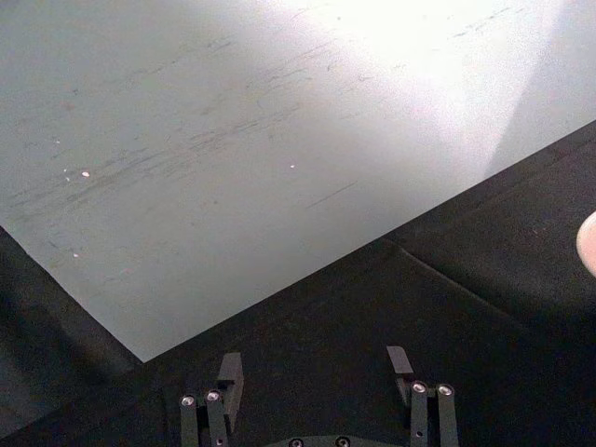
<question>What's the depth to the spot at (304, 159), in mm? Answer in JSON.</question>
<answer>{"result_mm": 698}</answer>
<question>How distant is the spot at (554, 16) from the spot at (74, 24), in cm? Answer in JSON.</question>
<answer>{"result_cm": 92.8}</answer>
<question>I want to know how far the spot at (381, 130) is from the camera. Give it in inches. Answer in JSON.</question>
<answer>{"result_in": 28.9}</answer>
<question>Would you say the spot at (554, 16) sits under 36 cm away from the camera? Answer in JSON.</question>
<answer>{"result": false}</answer>
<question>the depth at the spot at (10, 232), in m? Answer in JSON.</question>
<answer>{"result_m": 0.574}</answer>
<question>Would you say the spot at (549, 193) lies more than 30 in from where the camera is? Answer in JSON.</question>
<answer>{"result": false}</answer>
